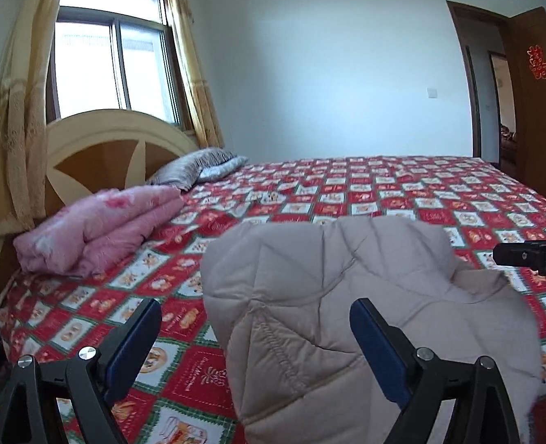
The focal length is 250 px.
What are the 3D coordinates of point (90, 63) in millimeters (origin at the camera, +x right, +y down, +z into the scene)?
(-1073, -984, 986)

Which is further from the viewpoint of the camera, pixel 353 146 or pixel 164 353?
pixel 353 146

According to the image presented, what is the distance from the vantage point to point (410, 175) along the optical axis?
0.887 metres

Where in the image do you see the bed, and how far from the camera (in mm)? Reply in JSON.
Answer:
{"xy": [334, 190], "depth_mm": 838}

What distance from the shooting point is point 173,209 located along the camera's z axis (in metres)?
0.823

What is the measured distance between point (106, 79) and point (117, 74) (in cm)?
8.4

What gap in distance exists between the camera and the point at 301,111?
217.7 centimetres

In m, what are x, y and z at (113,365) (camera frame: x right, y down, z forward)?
(-0.049, 0.045, 0.057)

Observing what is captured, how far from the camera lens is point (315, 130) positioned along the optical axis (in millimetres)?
2213

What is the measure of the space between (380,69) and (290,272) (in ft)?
7.726

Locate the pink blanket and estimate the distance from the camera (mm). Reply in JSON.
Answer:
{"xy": [101, 231], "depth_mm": 540}

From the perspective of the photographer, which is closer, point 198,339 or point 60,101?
point 198,339

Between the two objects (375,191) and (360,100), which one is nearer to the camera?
(375,191)

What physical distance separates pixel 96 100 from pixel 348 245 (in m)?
1.595

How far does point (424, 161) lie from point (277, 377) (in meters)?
1.358

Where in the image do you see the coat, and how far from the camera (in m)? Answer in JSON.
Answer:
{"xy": [334, 308], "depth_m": 0.188}

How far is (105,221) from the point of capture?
557mm

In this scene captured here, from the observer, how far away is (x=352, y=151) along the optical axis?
2.194m

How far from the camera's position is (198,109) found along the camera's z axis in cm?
174.0

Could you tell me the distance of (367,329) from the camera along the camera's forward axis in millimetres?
91
